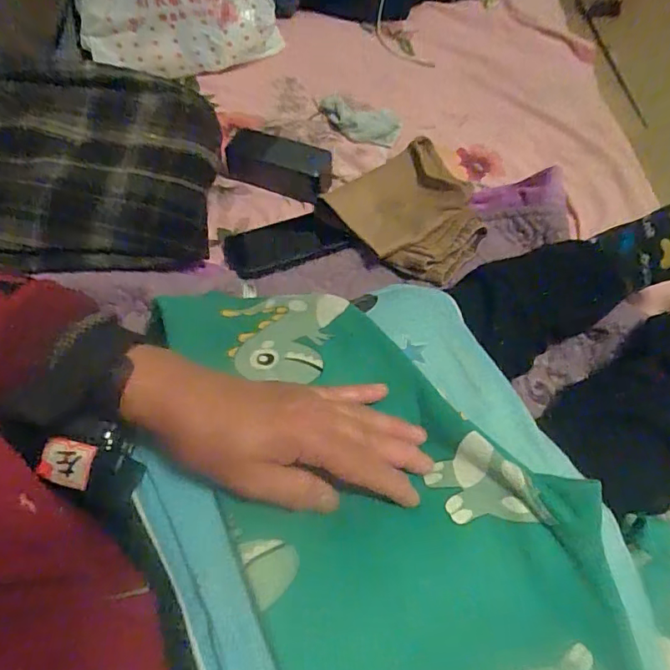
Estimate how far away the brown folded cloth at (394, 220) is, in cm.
59.8
